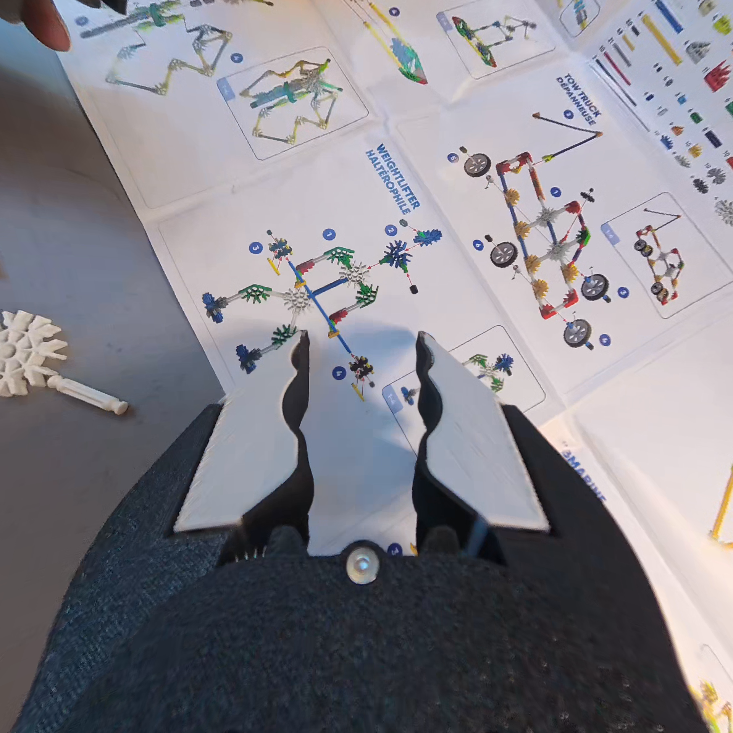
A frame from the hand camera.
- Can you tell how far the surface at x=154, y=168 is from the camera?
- 6.4in.
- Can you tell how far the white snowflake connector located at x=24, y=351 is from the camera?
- 5.5in.
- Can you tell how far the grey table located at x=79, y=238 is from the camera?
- 6.0in.
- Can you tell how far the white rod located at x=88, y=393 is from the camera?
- 5.4in.
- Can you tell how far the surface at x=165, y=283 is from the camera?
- 6.0in.
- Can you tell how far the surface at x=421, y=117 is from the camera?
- 7.2in.
